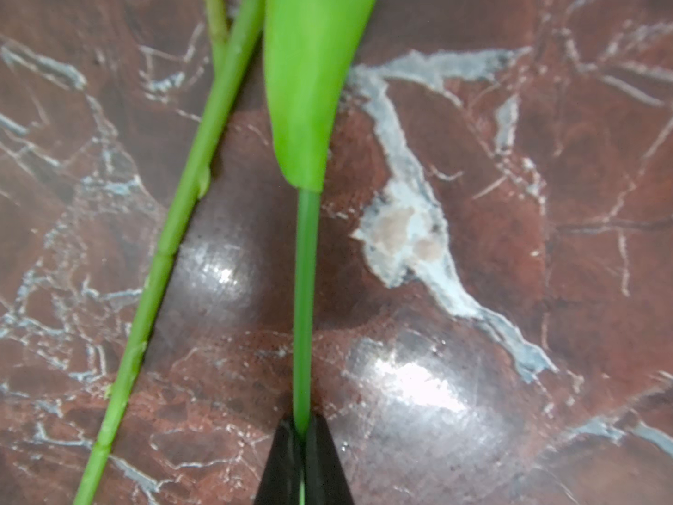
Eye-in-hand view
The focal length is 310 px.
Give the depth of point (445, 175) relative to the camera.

~0.074 m.

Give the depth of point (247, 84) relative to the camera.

~0.066 m.

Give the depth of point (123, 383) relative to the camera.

~0.087 m.

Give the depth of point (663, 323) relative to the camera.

~0.089 m.

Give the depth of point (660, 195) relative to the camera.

~0.078 m.

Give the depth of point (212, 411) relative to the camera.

~0.093 m.

